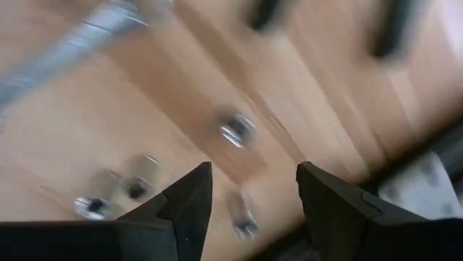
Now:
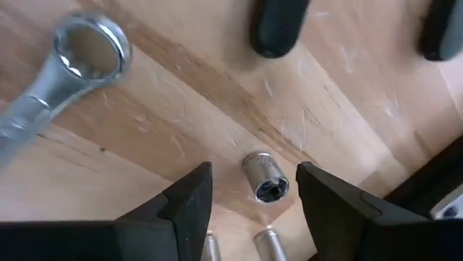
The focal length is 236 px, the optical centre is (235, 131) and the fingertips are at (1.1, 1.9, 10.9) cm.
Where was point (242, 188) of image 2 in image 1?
[223, 141]
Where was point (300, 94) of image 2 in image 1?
[281, 72]
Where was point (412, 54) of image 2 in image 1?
[368, 57]
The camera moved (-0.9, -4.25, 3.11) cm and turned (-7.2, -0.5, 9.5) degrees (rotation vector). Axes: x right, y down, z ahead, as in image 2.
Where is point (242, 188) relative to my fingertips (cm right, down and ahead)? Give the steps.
Same point in image 1: (223, 141)
Lens distortion: small
Without the rotation = (223, 141) rotated by (7.2, 0.5, -9.5) degrees = (224, 113)
Parallax in y = 113 − 188 = -75 px
Pixels from centre = 113 − 131 = -18 px
Depth = (focal length × move down − pixels from centre × move ahead) ÷ parallax = (236 × (-4.25) − (-18) × 3.11) ÷ (-75) = (-1003 − (-55.98)) ÷ (-75) = -947.02 ÷ (-75) = 12.6 cm
Right of the camera = (x − centre x) × depth ÷ focal length = (242 − 235) × 12.6 ÷ 236 = 0.4 cm
Down from the camera = (y − centre y) × depth ÷ focal length = (188 − 131) × 12.6 ÷ 236 = 3.0 cm
From the fingertips = (right, down, depth) − fingertips = (0.4, 3.0, 12.6) − (1.1, 1.9, 10.9) = (-0.7, 1.1, 1.7) cm
If I closed now, would that point be between the fingertips? maybe
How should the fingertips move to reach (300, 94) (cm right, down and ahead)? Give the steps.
Same point in image 1: (281, 72)
Lens distortion: small
Without the rotation = (281, 72) rotated by (7.2, 0.5, -9.5) degrees = (272, 32)
Parallax in y = 32 − 94 = -62 px
Pixels from centre = 32 − 131 = -99 px
Depth = (focal length × move down − pixels from centre × move ahead) ÷ parallax = (236 × (-4.25) − (-99) × 3.11) ÷ (-62) = (-1003 − (-307.89)) ÷ (-62) = -695.11 ÷ (-62) = 11.2 cm
Right of the camera = (x − centre x) × depth ÷ focal length = (300 − 235) × 11.2 ÷ 236 = 3.1 cm
Down from the camera = (y − centre y) × depth ÷ focal length = (94 − 131) × 11.2 ÷ 236 = -1.8 cm
From the fingertips = (right, down, depth) − fingertips = (3.1, -1.8, 11.2) − (1.1, 1.9, 10.9) = (2.0, -3.7, 0.3) cm
If I closed now, would that point be between the fingertips? no
